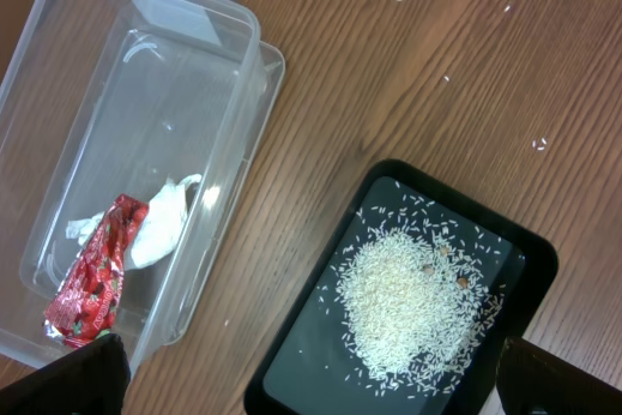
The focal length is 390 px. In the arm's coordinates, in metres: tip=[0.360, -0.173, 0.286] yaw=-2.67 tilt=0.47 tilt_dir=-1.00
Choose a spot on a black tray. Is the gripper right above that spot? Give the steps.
Black tray: pixel (302, 397)
Going straight down, the gripper lands at: (326, 260)
Offset right in the image ~ -0.022 m
Offset up in the image ~ -0.135 m
Image right, in the arm's axes = (cos(yaw), sin(yaw)) = (cos(-2.67), sin(-2.67)) = (-0.891, -0.454)
Image up, in the arm's axes = (-sin(yaw), cos(yaw)) = (0.454, -0.891)
Move = offset right * image right + offset up * image up = -0.022 * (-0.891, -0.454) + (-0.135) * (0.454, -0.891) = (-0.042, 0.130) m
Goal = tip + move = (0.360, -0.173) + (-0.042, 0.130) = (0.318, -0.043) m
Distance to move = sqrt((-0.042)**2 + 0.130**2) = 0.137 m
Lined up (within 0.02 m)? 0.137 >= 0.02, so no
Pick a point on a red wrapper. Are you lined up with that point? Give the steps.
Red wrapper: pixel (80, 313)
Going straight down, the gripper lands at: (326, 260)
Offset right in the image ~ -0.206 m
Offset up in the image ~ -0.042 m
Image right, in the arm's axes = (cos(yaw), sin(yaw)) = (cos(-2.67), sin(-2.67)) = (-0.891, -0.454)
Image up, in the arm's axes = (-sin(yaw), cos(yaw)) = (0.454, -0.891)
Move = offset right * image right + offset up * image up = -0.206 * (-0.891, -0.454) + (-0.042) * (0.454, -0.891) = (0.164, 0.131) m
Goal = tip + move = (0.360, -0.173) + (0.164, 0.131) = (0.524, -0.042) m
Distance to move = sqrt(0.164**2 + 0.131**2) = 0.210 m
Lined up (within 0.02 m)? 0.210 >= 0.02, so no
